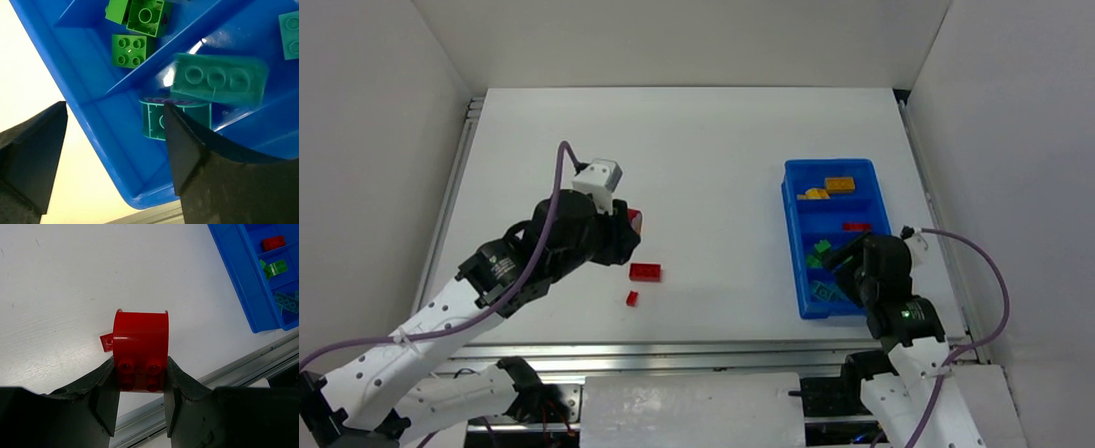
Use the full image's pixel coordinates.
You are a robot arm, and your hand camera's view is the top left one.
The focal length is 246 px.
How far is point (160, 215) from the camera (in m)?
0.28
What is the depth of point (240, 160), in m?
0.06
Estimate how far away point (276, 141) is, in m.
0.16
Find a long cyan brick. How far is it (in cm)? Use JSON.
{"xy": [218, 78], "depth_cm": 17.7}
